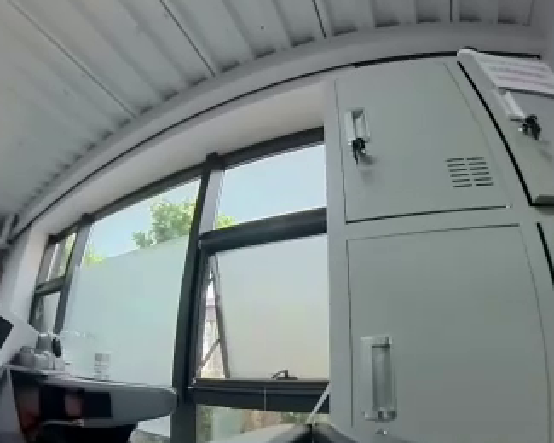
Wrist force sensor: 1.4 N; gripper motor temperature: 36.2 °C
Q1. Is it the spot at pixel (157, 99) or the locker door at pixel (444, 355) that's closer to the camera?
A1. The locker door at pixel (444, 355)

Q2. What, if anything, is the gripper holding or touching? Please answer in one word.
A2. Nothing

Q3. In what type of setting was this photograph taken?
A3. An indoor room with windows

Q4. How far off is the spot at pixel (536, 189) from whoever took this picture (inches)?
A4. Approx. 11.2 inches

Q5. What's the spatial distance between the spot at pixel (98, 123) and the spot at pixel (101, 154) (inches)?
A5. Approx. 10.9 inches

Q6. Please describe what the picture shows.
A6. The picture shows a tilted, upward view of a room with dark-framed windows, pale metal cabinets with keys in their locks, and a ribbed ceiling.

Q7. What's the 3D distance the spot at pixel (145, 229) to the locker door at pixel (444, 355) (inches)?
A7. Approx. 83.1 inches

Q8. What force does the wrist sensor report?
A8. 1.4 N

